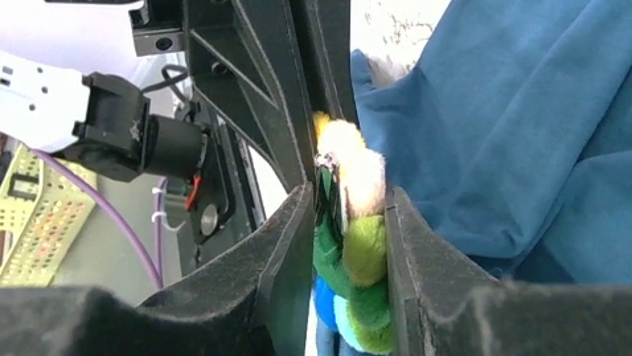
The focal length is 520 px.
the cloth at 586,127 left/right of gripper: right
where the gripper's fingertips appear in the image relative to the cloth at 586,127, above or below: below
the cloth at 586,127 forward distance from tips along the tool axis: 3.1 inches
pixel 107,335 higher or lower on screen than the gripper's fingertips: lower
